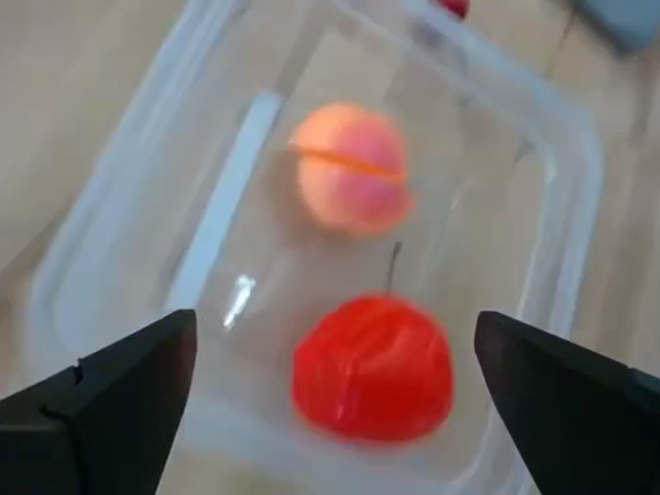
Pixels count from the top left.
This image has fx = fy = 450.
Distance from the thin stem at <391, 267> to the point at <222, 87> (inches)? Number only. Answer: 4.7
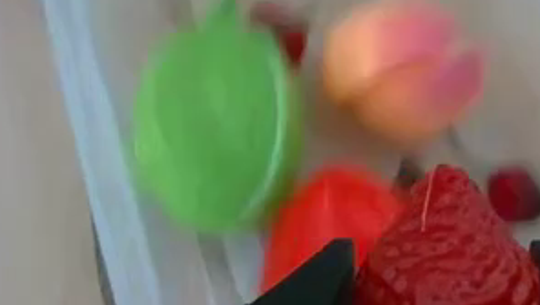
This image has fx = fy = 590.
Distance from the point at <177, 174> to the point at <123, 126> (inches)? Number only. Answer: 2.2
